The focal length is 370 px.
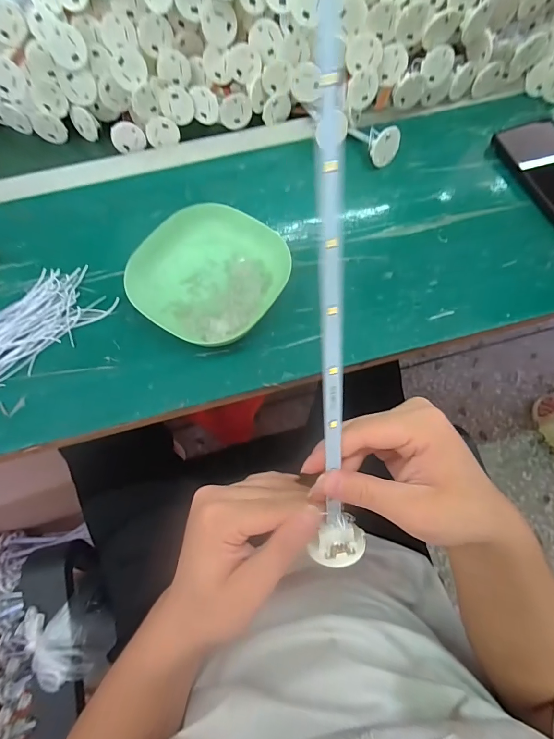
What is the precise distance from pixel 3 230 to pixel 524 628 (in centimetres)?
62.1

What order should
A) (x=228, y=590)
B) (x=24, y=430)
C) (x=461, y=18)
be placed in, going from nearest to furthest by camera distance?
1. (x=228, y=590)
2. (x=24, y=430)
3. (x=461, y=18)

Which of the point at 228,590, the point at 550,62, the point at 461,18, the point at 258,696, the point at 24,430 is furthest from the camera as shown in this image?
the point at 550,62

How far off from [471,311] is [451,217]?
0.118m

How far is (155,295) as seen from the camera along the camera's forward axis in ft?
1.178

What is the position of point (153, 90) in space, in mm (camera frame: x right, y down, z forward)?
(-143, -323, 423)

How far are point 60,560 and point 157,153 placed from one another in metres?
0.507

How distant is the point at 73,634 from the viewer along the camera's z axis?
40.2 centimetres

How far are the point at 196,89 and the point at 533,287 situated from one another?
1.410ft

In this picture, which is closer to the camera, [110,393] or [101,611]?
[110,393]

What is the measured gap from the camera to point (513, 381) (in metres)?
1.124

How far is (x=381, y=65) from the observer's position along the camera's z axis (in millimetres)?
418

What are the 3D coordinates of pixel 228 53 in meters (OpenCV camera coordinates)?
(-0.057, -0.373, 0.431)

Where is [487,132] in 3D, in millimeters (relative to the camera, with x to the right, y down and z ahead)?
(250, -282, 435)

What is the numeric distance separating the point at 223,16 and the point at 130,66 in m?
0.118

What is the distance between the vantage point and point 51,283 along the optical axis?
36.8 centimetres

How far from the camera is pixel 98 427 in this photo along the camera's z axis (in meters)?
0.327

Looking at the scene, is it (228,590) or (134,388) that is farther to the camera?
(134,388)

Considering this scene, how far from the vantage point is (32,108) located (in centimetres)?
45.1

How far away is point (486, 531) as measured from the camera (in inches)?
8.49

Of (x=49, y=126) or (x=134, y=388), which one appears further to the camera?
(x=49, y=126)

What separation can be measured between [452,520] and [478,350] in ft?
3.784

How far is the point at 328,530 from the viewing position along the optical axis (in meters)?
0.235
